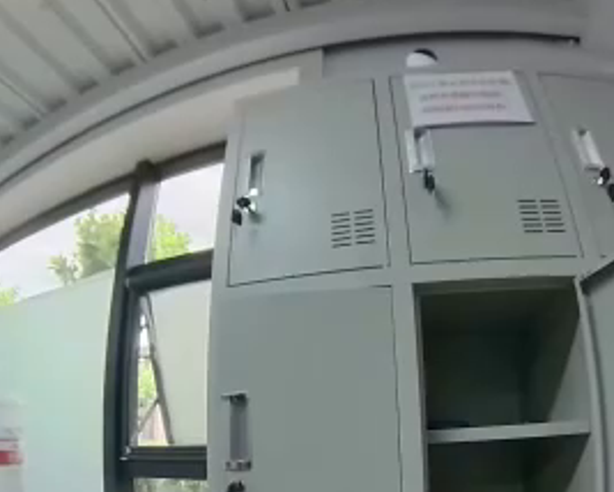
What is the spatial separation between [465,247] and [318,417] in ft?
1.06

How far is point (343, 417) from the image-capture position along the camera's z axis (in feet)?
1.34

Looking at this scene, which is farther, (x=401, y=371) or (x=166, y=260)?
(x=166, y=260)

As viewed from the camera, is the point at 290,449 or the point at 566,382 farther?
the point at 566,382

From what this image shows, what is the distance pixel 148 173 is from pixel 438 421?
1824 mm

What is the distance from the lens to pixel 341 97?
71.0 centimetres

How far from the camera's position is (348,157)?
2.062 feet

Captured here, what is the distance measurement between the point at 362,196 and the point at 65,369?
1781mm

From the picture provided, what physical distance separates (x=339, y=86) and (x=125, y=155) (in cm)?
156.6

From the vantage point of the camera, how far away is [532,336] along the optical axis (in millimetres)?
623

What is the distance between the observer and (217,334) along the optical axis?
0.50m

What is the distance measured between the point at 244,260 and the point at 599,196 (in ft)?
1.91

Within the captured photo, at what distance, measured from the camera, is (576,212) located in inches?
18.52

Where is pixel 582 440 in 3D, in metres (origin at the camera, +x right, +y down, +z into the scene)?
(0.416, 0.257, 0.364)

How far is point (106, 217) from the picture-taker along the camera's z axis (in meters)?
1.97

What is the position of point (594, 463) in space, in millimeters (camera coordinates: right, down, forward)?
(374, 248, 294)

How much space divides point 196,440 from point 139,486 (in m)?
0.38

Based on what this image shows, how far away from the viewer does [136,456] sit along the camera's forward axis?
47.37 inches

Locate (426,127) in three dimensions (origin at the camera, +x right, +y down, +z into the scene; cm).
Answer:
(20.0, -21.6, 61.8)

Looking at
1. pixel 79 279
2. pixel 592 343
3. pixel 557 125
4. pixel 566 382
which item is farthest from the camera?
pixel 79 279

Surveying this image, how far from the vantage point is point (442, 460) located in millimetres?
663

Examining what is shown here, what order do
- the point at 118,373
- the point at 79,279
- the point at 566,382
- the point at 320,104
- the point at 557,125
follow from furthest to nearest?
the point at 79,279
the point at 118,373
the point at 320,104
the point at 557,125
the point at 566,382

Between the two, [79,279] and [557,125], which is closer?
[557,125]
